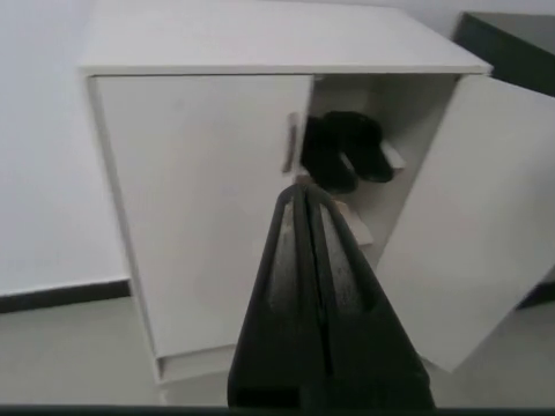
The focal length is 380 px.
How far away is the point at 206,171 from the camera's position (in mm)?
500

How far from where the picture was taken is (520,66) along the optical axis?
664mm

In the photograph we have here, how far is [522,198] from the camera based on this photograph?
1.899 ft

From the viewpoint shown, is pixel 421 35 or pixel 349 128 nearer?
pixel 421 35

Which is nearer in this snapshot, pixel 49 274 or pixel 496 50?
pixel 496 50

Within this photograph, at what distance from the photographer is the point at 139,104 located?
16.15 inches

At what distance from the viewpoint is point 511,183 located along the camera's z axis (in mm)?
576

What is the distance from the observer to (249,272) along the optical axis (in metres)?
0.683

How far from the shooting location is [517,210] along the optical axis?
0.593 m

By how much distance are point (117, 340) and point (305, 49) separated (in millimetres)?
890

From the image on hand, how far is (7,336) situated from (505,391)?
4.482ft

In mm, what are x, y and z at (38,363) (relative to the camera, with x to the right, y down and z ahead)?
(-599, 390, 931)

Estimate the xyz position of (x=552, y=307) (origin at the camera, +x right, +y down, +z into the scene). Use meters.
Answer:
(0.947, 0.345, 1.297)

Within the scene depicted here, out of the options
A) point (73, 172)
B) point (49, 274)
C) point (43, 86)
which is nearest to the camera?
point (43, 86)

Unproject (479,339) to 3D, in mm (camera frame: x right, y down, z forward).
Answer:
(407, 265, 760)

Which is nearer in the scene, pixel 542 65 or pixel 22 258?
pixel 542 65

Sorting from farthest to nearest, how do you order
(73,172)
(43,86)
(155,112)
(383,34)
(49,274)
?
(49,274) > (73,172) > (43,86) > (383,34) > (155,112)

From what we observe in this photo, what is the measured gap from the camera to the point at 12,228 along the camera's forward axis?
2.781ft

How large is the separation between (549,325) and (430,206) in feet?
3.084

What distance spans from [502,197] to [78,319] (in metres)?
1.048

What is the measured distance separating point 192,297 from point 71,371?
1.625 feet

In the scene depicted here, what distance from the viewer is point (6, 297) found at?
979 mm

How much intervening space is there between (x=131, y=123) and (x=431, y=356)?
816 mm
